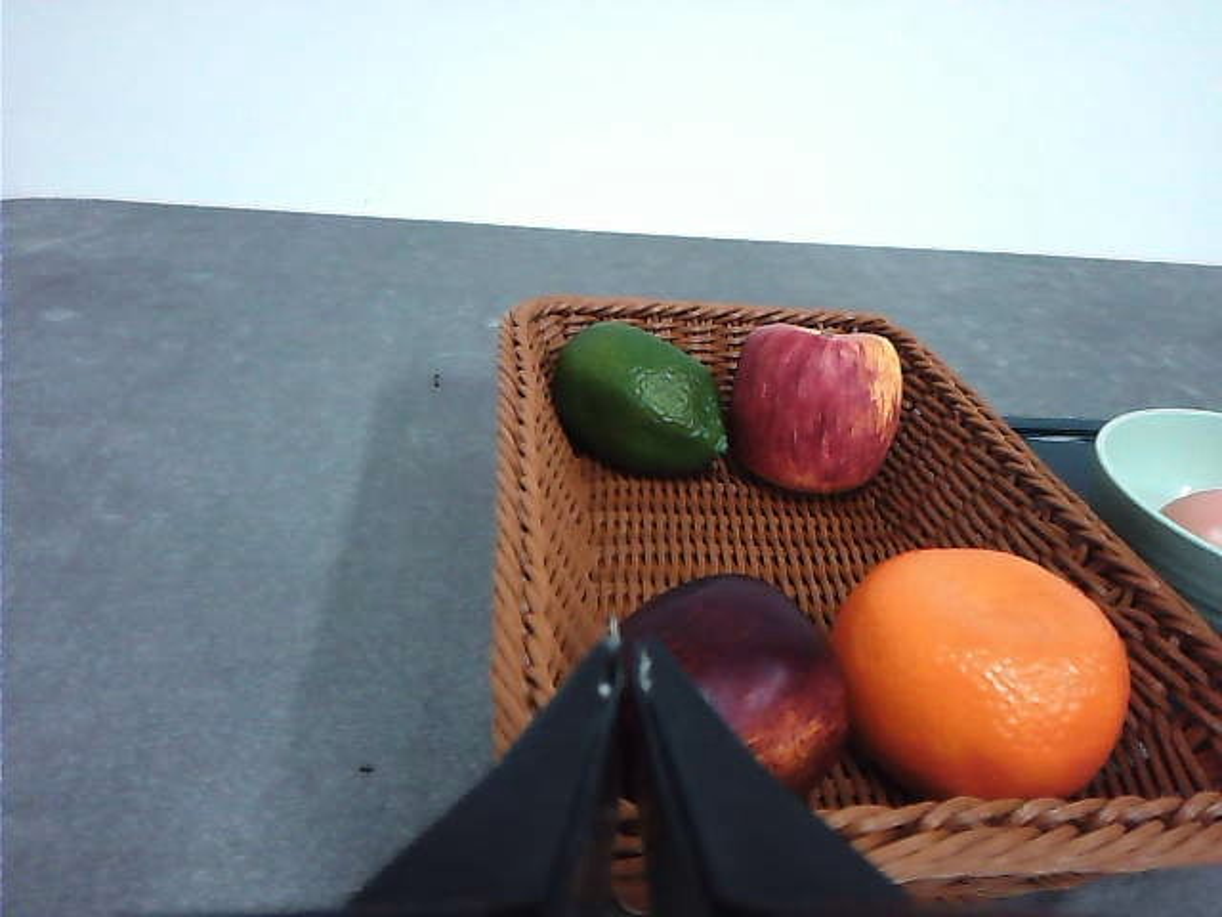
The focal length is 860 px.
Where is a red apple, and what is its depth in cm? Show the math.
Position in the image: (816, 392)
Edge pixels: (731, 401), (898, 419)
Size in pixels = √((898 − 731)² + (419 − 401)²) = 168 px
True size ≈ 6.7 cm
Depth = focal length × true size ÷ size in pixels = 860 × 6.7 ÷ 168 = 34.3 cm
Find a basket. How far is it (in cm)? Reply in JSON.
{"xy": [592, 535], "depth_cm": 33.9}
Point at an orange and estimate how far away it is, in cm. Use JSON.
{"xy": [986, 673], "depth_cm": 21.4}
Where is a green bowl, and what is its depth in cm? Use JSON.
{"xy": [1159, 453], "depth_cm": 37.5}
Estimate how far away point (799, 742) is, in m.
0.20
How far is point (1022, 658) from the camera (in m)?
0.22
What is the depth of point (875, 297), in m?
0.65
